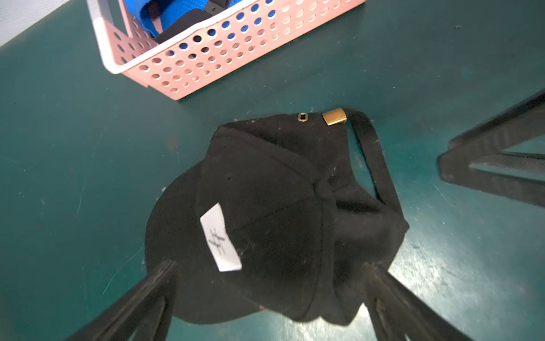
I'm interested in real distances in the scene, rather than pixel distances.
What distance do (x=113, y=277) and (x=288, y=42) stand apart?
0.35m

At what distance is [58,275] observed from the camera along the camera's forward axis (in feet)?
0.84

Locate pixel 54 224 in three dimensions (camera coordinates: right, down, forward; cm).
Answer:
(-29.9, 7.8, 26.6)

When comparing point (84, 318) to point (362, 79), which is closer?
point (362, 79)

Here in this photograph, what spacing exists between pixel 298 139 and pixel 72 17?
41.0 cm

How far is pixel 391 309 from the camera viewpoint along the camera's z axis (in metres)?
0.08

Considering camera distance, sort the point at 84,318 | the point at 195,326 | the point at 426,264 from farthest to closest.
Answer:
the point at 84,318
the point at 195,326
the point at 426,264

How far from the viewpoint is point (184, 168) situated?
23.9 centimetres

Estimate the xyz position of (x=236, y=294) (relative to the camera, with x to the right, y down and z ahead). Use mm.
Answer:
(-34, 125, 196)

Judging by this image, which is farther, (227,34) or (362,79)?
(362,79)

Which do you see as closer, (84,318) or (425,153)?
(425,153)

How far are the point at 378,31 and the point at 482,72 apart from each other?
0.11 meters

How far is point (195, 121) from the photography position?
0.24 m

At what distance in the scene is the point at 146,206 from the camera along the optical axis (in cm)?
24.3

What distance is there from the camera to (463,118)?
0.19 metres

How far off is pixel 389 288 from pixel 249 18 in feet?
0.70

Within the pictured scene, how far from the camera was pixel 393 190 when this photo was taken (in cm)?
19.4

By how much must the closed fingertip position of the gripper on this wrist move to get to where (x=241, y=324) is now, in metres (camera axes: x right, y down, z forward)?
(-0.031, 0.113, 0.113)

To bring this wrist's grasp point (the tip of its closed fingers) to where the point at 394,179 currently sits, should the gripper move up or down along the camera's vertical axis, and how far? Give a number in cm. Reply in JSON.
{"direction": "up", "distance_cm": 3.6}

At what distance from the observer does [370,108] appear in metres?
0.21

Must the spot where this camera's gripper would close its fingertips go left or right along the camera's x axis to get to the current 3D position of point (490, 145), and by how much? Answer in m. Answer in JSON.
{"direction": "right", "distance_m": 0.119}

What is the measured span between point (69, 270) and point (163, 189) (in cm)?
16.9

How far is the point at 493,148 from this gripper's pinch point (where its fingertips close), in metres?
0.13

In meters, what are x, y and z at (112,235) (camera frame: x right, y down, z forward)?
(-0.204, 0.086, 0.248)

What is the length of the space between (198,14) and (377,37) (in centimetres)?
20.1

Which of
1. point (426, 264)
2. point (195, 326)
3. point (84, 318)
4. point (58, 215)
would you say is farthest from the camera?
point (58, 215)

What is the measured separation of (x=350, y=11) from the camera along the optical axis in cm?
22.4
